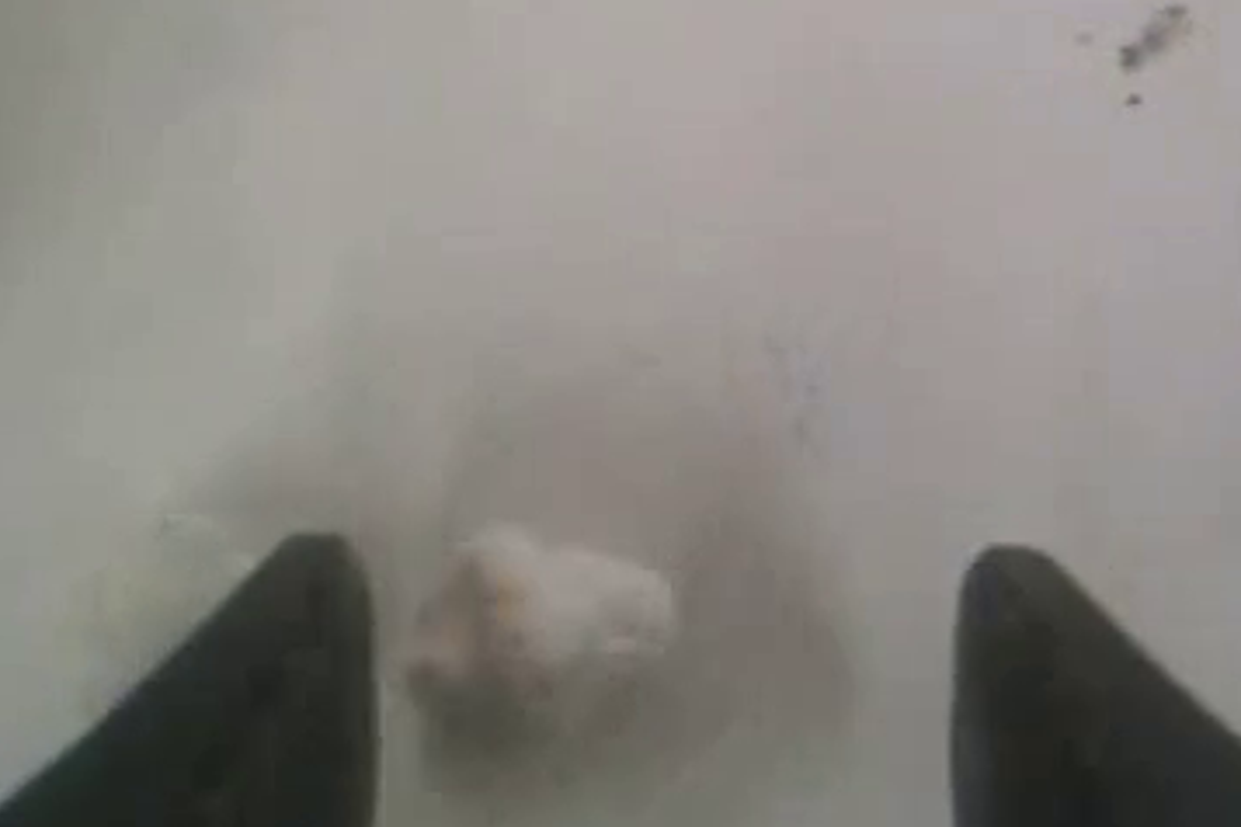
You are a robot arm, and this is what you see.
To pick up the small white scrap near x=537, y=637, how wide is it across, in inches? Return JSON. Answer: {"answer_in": 0.7}
